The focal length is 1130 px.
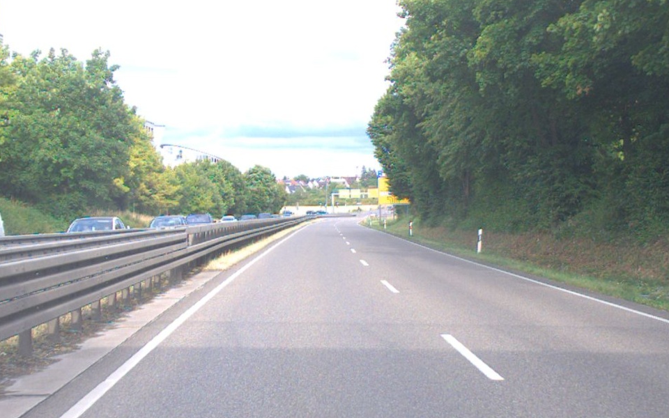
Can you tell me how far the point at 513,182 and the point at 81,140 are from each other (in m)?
28.7

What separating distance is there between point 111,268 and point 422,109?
6123cm

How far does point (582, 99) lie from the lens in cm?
3728

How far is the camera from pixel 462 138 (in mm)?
61566

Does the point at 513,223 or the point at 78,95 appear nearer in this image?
the point at 513,223

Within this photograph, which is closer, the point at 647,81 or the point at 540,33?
the point at 647,81

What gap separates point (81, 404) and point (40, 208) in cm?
6802

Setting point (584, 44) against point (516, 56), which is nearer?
point (584, 44)

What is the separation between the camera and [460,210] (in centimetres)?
7920

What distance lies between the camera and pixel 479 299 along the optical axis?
66.9 ft

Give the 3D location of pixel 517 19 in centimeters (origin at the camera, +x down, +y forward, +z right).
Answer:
(-573, 3558, 578)

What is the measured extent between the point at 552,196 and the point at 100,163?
117 feet

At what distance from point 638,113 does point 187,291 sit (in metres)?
17.2

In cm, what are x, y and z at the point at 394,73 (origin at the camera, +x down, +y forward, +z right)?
(-844, 7342, 394)

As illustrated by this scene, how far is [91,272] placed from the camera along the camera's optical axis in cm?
1346

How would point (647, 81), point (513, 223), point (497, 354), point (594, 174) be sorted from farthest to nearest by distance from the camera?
point (513, 223), point (594, 174), point (647, 81), point (497, 354)

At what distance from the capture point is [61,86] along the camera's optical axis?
2941 inches

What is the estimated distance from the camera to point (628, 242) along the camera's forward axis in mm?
35745

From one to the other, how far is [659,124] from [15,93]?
175ft

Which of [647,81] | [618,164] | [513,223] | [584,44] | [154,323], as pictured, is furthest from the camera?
[513,223]

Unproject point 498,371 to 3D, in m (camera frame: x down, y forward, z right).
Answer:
(1.51, 10.97, 1.60)

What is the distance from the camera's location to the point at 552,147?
46.8 m

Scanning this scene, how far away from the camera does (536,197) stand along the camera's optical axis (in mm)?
51827
